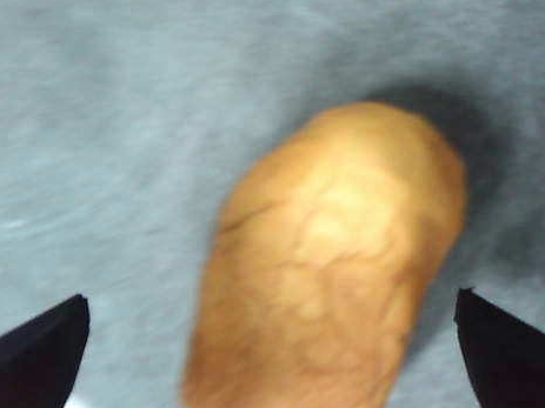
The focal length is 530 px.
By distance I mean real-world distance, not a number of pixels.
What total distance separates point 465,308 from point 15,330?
0.304 ft

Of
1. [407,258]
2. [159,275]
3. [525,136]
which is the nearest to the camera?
[407,258]

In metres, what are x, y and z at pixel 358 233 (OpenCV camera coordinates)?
(0.016, 0.006, 0.100)

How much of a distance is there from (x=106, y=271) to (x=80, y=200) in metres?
0.023

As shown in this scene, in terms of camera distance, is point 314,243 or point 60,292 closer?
point 314,243

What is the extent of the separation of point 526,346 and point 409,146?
4.1cm

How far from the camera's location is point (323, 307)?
10.4 centimetres

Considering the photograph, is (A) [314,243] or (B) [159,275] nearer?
(A) [314,243]

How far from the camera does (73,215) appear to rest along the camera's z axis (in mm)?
165

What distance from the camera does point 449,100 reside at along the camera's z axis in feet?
0.428

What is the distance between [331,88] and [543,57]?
1.97 inches

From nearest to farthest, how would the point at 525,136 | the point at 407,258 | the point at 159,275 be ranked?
the point at 407,258
the point at 525,136
the point at 159,275

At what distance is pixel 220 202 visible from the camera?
0.496 ft

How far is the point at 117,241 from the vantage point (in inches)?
6.40

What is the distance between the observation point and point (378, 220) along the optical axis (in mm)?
99

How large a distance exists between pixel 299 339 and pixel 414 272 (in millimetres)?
26

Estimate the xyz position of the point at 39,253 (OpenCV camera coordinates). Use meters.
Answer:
(-0.075, 0.016, 0.171)

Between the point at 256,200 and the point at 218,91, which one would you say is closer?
the point at 256,200

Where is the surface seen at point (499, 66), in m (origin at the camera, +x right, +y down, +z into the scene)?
(0.054, -0.033, 0.126)

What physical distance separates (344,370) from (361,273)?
20mm

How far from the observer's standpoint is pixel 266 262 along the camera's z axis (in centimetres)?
10.6

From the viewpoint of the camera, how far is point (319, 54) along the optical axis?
0.137m

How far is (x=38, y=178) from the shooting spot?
166 mm
